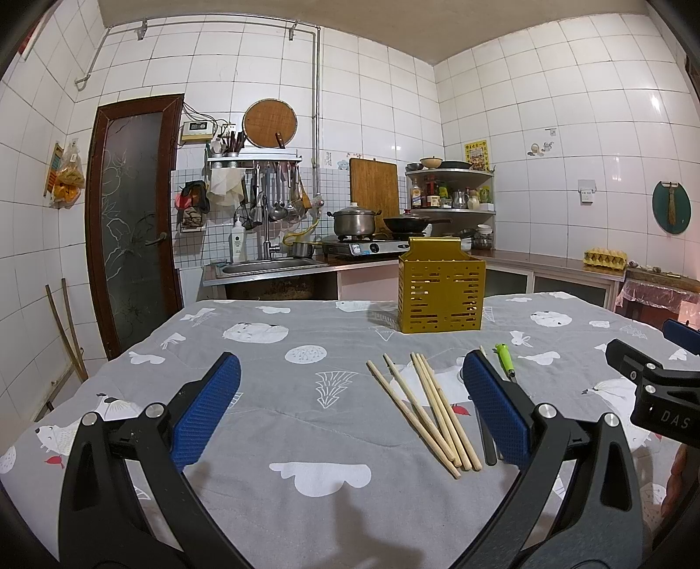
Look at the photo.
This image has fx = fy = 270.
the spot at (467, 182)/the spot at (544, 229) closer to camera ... spot at (544, 229)
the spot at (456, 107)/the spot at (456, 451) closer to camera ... spot at (456, 451)
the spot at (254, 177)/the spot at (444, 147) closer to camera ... spot at (254, 177)
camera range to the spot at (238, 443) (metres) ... 0.20
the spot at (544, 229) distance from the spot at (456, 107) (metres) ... 1.42
